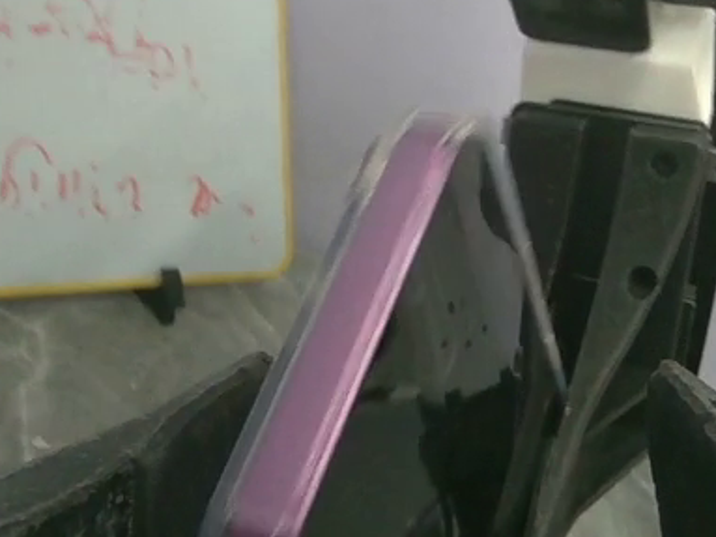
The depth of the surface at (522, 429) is 19 centimeters.
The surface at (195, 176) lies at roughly 63 centimeters from the camera.
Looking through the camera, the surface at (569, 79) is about 24 centimeters away.
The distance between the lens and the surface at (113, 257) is 59 centimeters.
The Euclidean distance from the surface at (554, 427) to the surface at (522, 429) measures 2 centimeters.
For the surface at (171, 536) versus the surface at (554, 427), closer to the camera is the surface at (171, 536).
